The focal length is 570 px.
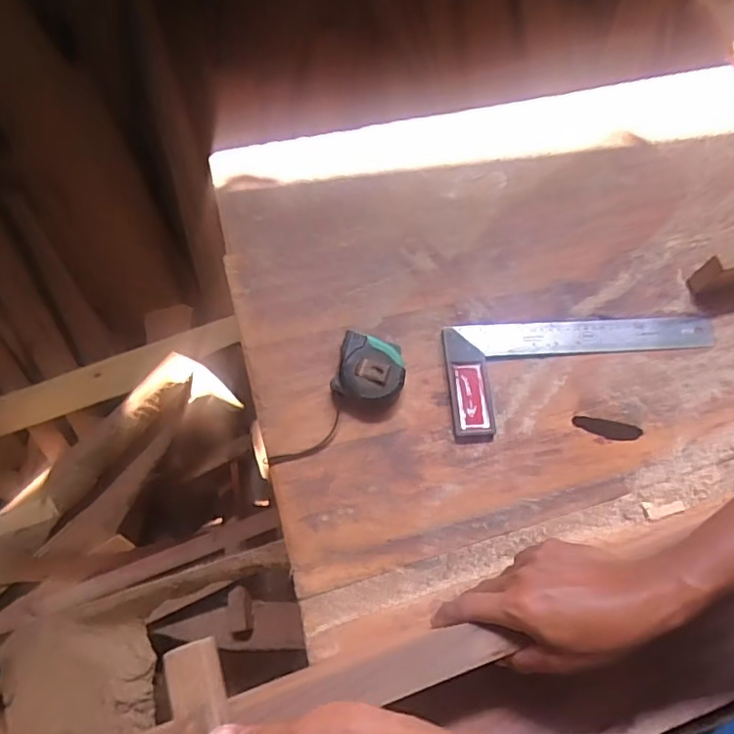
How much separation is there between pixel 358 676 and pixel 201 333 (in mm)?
699

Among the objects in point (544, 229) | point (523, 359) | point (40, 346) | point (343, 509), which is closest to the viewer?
point (343, 509)

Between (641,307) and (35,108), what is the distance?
1068 millimetres

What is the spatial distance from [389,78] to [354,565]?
1.739m

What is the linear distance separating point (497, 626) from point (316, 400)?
10.72 inches

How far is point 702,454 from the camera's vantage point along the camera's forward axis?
0.594 metres

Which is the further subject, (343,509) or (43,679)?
(43,679)

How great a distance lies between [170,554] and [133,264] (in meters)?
0.542

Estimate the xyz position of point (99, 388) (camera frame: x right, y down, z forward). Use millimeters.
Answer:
(-486, 38, 1035)

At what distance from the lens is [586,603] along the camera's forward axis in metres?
0.401

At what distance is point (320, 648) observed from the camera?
1.684ft

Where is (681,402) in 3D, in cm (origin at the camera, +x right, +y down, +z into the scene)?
(33.6, 3.8, 60.9)

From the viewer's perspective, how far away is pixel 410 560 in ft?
1.774

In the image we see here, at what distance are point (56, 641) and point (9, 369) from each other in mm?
489

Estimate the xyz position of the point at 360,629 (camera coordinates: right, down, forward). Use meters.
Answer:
(-0.006, 0.238, 0.515)

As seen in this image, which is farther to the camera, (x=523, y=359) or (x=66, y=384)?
(x=66, y=384)

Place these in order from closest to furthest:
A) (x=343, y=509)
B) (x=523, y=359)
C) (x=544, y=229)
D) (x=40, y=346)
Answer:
(x=343, y=509) → (x=523, y=359) → (x=544, y=229) → (x=40, y=346)

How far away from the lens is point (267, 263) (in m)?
0.638

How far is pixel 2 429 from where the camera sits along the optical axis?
3.402 feet

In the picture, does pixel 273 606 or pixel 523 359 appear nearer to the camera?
pixel 523 359

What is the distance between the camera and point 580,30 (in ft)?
4.959

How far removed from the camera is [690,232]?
2.246 feet

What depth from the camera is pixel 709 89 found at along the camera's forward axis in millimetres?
844
